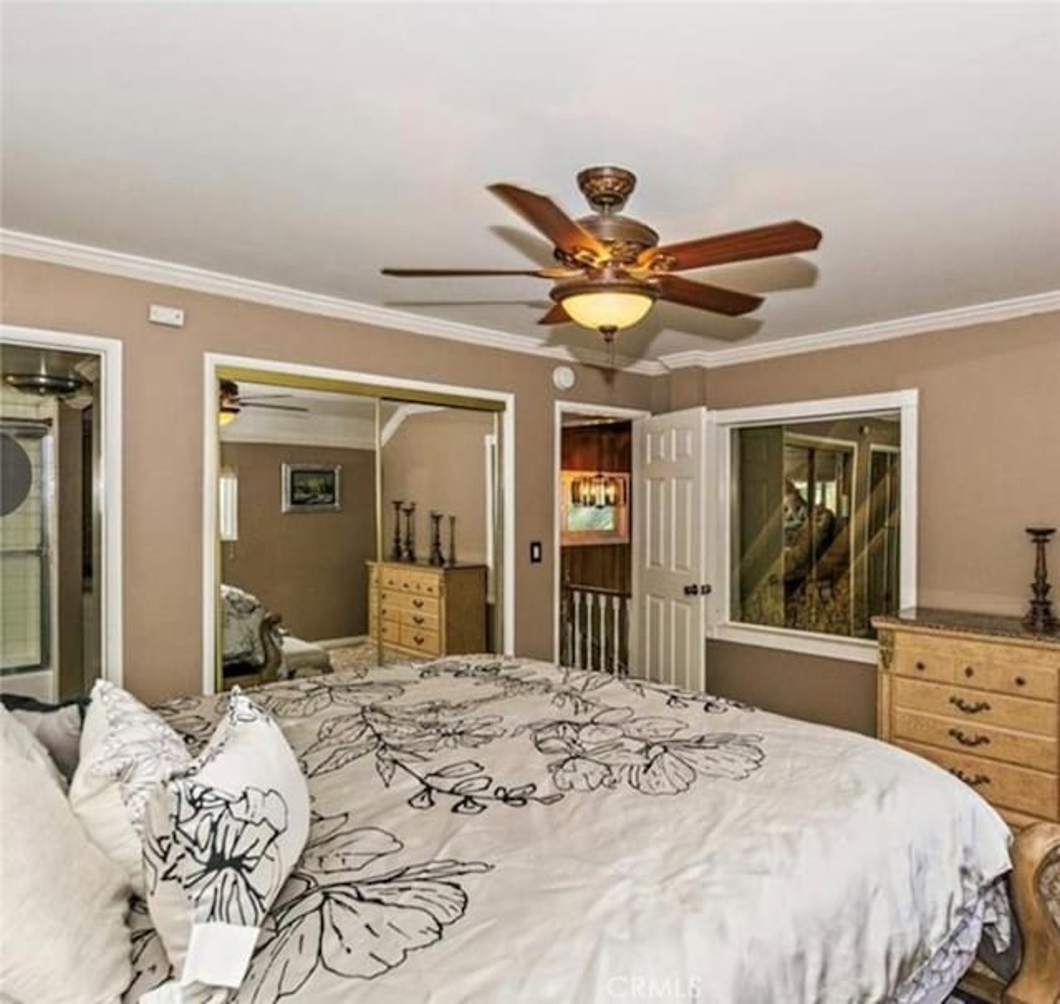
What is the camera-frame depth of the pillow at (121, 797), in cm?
135.3
